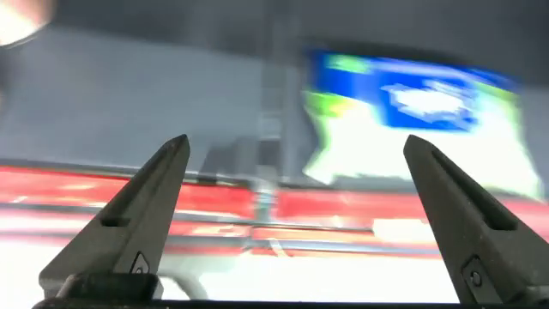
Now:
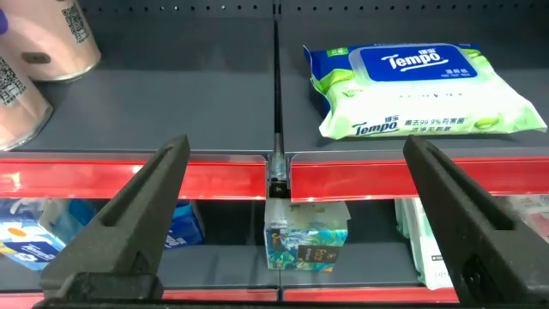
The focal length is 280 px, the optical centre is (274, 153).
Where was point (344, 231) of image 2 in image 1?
hidden
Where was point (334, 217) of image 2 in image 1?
hidden
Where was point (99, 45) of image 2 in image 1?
out of view
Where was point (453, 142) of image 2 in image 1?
hidden
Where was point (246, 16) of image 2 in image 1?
out of view
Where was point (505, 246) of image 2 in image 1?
on the gripper
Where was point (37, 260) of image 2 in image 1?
hidden
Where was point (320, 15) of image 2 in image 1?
out of view
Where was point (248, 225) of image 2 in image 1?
hidden
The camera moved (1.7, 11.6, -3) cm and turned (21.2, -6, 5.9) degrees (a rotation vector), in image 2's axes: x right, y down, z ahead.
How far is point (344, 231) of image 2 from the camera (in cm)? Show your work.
In image 1: hidden, so can't triangulate
Estimated depth ≈ 45.7 cm
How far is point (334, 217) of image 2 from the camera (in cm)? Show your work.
In image 1: hidden, so can't triangulate
Estimated depth ≈ 46.6 cm
